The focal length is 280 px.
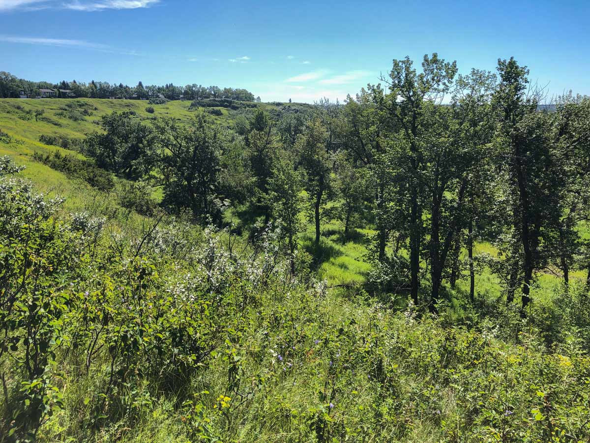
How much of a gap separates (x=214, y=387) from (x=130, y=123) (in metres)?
61.1

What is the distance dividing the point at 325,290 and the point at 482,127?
11.4m

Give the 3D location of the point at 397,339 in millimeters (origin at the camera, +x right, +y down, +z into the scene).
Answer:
(2051, 2356, 5574)

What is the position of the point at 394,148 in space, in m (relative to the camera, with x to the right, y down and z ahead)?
(5.31, -3.91, 14.92)

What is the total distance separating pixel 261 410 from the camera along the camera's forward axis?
3.45 metres

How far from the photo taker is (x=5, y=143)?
107ft

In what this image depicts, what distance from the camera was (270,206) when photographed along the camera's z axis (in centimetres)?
2656

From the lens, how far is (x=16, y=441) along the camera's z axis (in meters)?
2.11

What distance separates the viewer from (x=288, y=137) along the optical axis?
214 ft

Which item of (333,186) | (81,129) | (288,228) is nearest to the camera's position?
(288,228)

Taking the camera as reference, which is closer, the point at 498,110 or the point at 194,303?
the point at 194,303

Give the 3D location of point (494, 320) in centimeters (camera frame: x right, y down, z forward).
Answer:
(721, 356, 1005)

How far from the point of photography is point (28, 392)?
217cm

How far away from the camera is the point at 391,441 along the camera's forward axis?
349 centimetres

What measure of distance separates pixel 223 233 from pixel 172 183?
588 inches

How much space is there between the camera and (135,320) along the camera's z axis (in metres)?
3.24

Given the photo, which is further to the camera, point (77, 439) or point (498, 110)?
point (498, 110)

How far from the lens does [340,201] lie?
30750 mm

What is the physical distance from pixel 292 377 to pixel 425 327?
4.65 m

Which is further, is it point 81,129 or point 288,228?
point 81,129

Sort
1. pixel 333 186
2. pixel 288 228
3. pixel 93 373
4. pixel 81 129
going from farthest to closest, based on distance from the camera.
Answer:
pixel 81 129 > pixel 333 186 > pixel 288 228 > pixel 93 373

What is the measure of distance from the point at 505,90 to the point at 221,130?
24.7 meters

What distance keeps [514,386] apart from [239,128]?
232 ft
